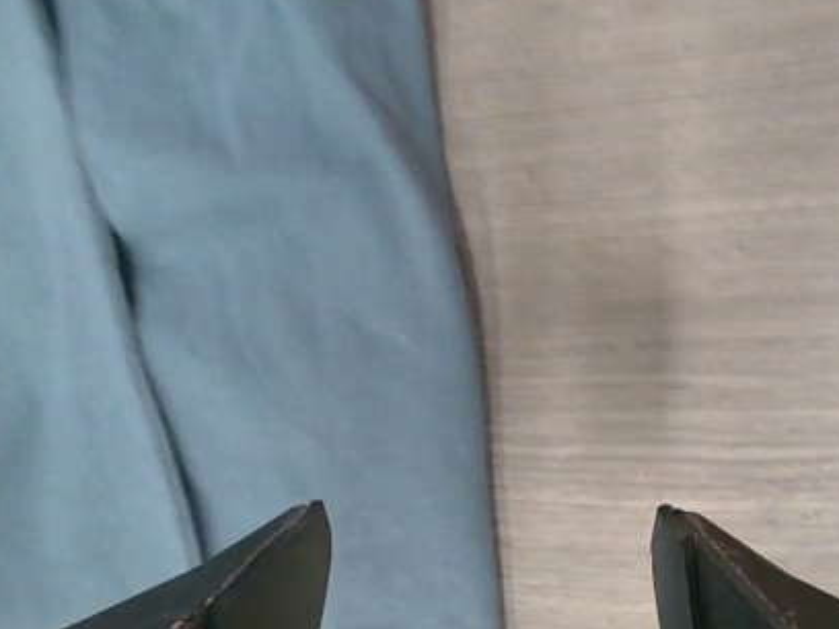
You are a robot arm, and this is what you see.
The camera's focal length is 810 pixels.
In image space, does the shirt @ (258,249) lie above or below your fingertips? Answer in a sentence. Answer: In the photo, the shirt @ (258,249) is above the fingertips.
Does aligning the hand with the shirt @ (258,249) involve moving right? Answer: No.
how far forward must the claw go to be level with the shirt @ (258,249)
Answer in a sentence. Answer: In the gripper's forward direction, the gap from the tips to the shirt @ (258,249) measures 116 millimetres.
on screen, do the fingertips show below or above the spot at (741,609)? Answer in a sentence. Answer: The fingertips appear above the spot at (741,609) in the photo.
